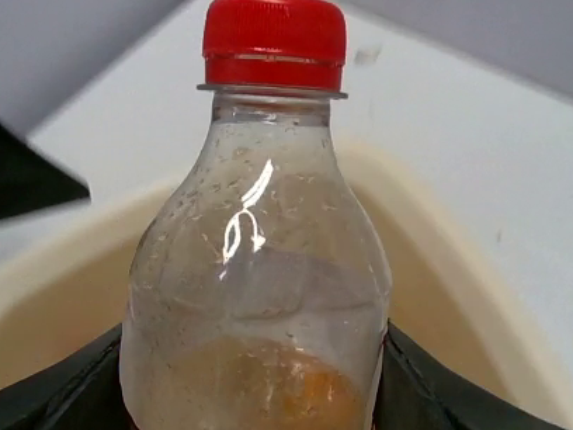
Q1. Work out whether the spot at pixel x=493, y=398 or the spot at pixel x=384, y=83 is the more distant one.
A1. The spot at pixel x=384, y=83.

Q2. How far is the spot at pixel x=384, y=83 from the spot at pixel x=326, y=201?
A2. 20.4 in.

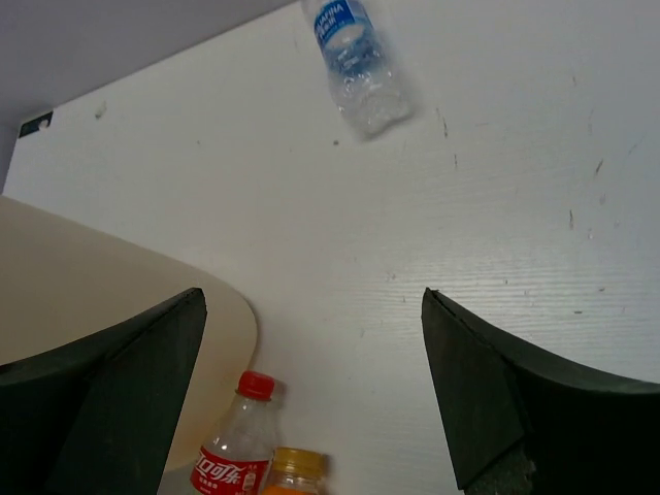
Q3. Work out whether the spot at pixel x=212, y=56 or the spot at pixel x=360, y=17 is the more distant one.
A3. The spot at pixel x=212, y=56.

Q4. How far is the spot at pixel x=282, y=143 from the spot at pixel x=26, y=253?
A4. 11.5 in.

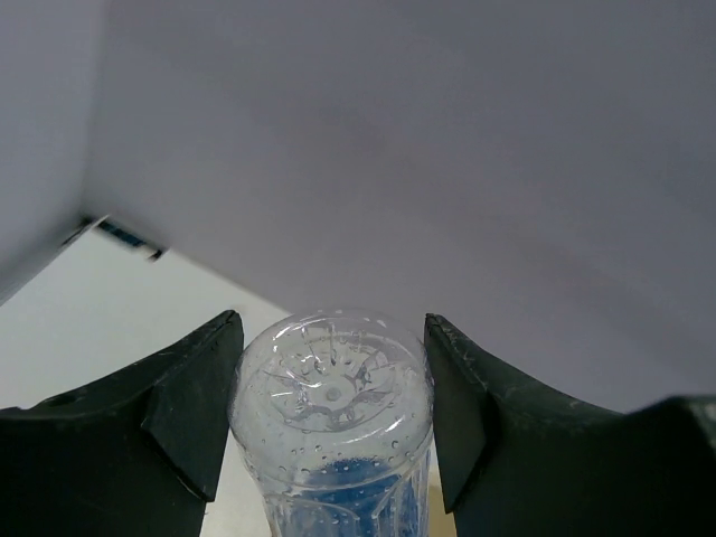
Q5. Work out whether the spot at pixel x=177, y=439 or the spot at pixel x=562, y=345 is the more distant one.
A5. The spot at pixel x=562, y=345.

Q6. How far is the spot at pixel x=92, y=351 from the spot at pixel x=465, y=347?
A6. 24.4 in.

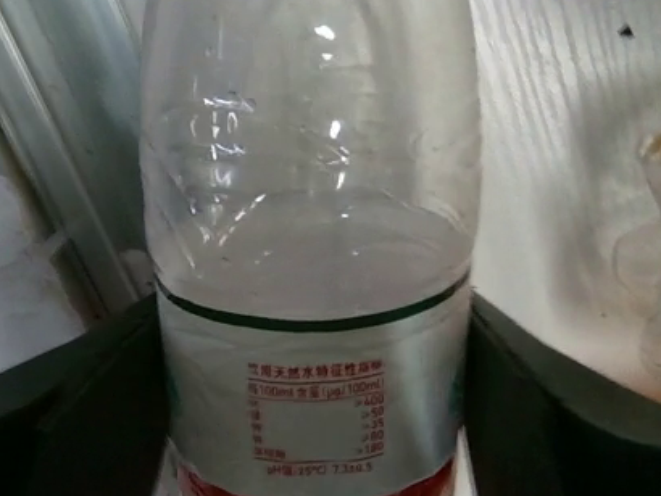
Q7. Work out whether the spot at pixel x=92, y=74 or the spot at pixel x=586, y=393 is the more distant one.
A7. The spot at pixel x=92, y=74.

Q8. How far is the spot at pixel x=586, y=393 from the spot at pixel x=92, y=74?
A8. 4.9 in.

